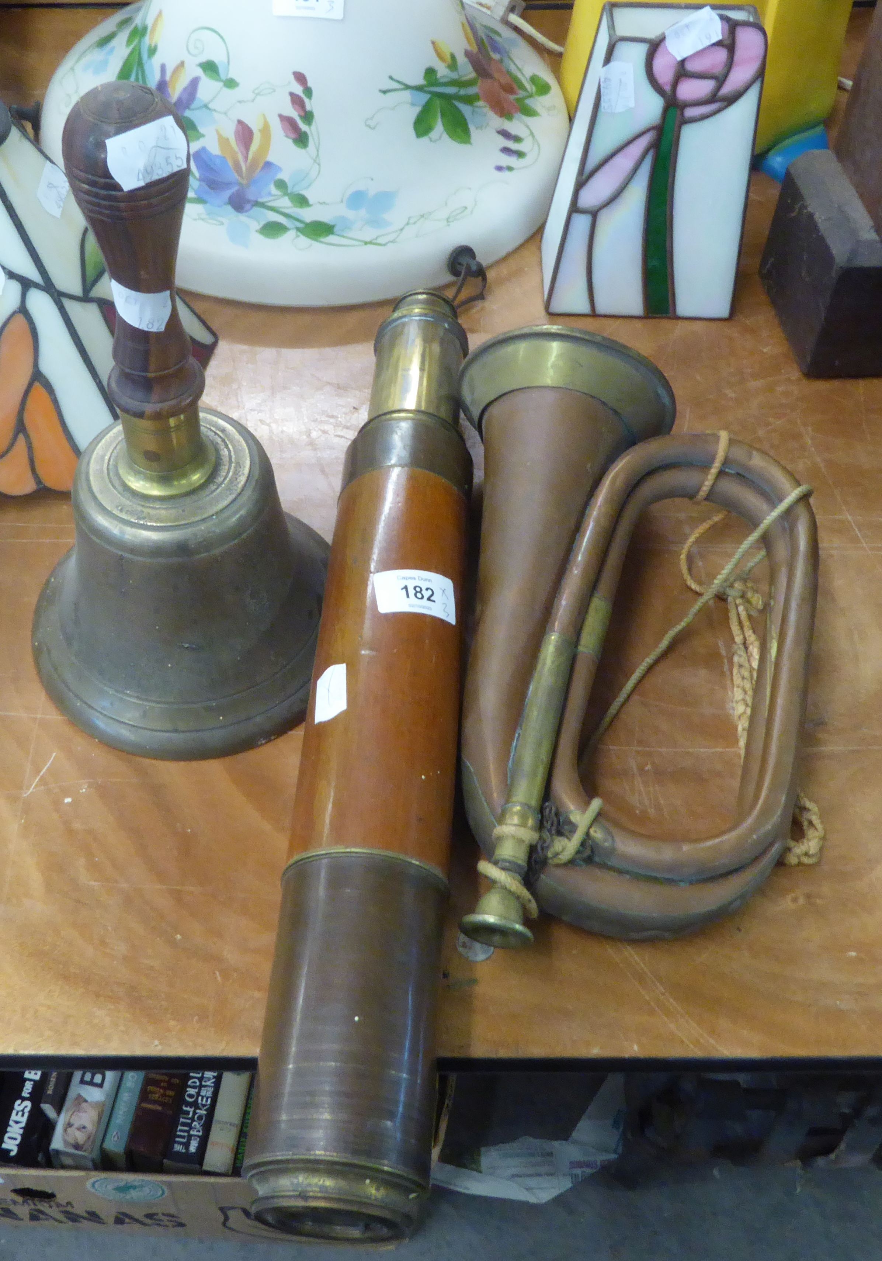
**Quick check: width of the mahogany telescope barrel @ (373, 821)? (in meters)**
I'd estimate 0.066 m.

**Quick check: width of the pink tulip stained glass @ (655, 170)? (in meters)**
I'd estimate 0.110 m.

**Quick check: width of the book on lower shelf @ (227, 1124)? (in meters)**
I'd estimate 0.016 m.

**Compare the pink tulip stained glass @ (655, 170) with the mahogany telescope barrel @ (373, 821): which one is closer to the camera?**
Should be the mahogany telescope barrel.

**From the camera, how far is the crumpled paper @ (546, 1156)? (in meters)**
1.023 m, roughly.

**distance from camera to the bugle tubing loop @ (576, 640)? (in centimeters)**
78.4 cm from the camera.

